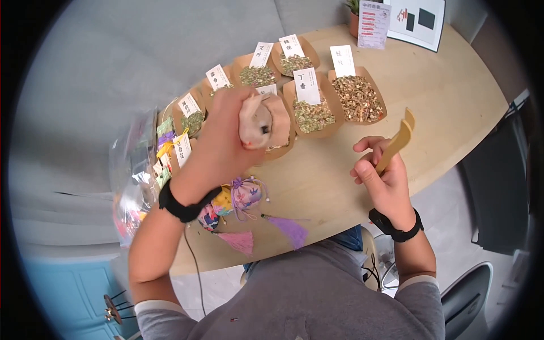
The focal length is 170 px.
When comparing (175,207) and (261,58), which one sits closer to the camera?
(175,207)

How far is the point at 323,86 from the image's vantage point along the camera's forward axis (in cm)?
37.8

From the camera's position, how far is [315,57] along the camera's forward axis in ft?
1.351

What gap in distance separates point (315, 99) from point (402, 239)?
355 mm

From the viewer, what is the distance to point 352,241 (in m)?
0.460

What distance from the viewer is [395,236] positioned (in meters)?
0.229

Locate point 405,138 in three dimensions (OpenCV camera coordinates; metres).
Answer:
(0.122, -0.034, 0.127)

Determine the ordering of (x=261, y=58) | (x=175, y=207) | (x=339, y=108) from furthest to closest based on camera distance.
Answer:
(x=261, y=58) → (x=339, y=108) → (x=175, y=207)

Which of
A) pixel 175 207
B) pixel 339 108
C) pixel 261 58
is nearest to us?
pixel 175 207

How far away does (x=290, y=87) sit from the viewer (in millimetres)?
400

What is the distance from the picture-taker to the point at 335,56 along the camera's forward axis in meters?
0.349

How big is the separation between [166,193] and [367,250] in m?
0.601

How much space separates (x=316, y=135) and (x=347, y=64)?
22.1cm

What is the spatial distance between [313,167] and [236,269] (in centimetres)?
104.9

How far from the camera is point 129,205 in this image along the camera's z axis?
405 mm

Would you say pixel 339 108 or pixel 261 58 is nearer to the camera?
pixel 339 108

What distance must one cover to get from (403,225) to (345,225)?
0.147m

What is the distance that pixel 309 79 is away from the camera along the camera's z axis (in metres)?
0.382

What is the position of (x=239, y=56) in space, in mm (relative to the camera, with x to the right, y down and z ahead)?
(-114, -380, 455)

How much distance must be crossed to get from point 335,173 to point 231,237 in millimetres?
284

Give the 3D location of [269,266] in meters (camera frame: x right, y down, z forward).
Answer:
(-0.014, 0.209, 0.359)

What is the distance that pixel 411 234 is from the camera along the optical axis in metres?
0.210
